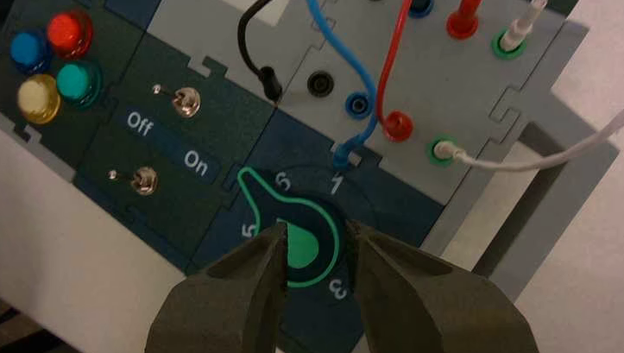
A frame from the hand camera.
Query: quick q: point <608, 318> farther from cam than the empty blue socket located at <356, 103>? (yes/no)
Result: Yes
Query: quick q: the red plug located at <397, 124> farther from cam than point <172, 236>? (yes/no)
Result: No
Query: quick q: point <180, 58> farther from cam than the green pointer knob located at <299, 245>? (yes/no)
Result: Yes
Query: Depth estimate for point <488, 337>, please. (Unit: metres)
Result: 0.072 m, roughly.
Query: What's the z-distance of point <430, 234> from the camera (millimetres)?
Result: Approximately 179 mm.
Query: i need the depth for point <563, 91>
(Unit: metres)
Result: 0.243 m or so.
